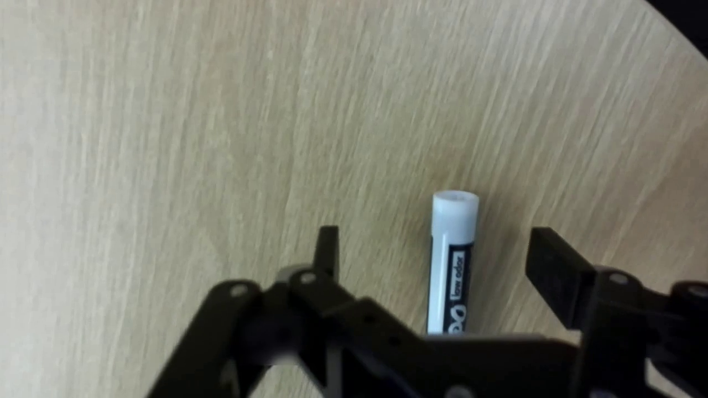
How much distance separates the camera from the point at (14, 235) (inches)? About 7.9 inches from the camera.
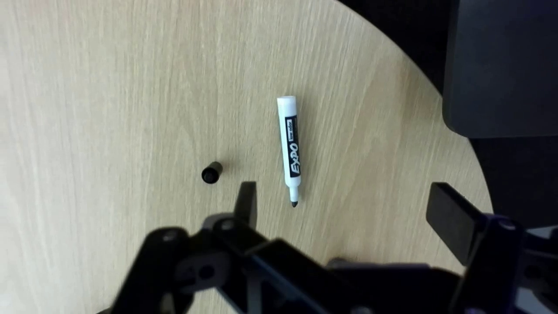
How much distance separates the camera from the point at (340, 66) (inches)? About 12.3 inches from the camera.
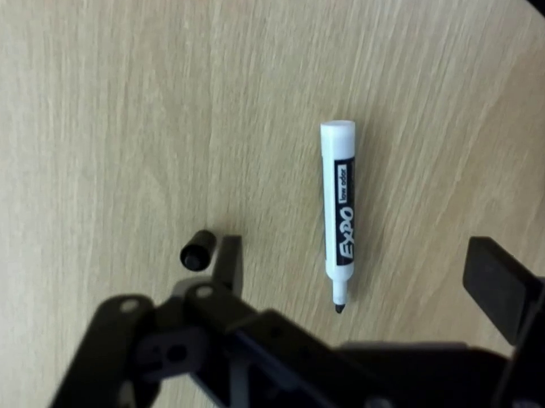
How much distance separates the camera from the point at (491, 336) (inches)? About 10.7 inches from the camera.
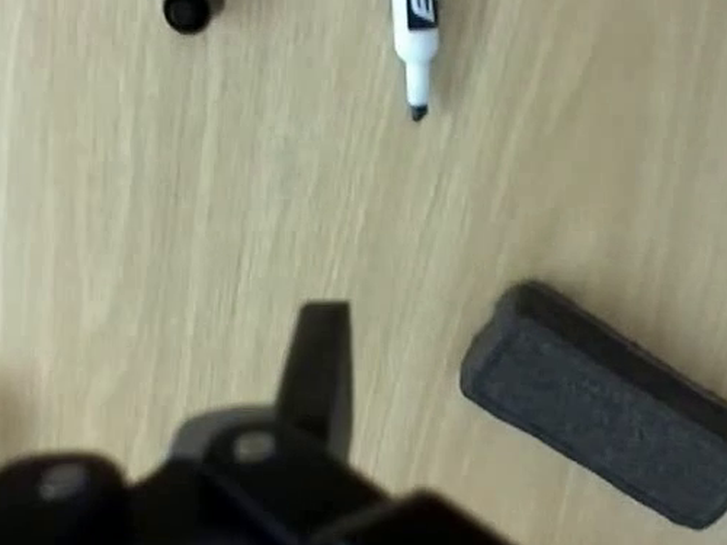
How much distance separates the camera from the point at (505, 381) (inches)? About 17.4 inches from the camera.
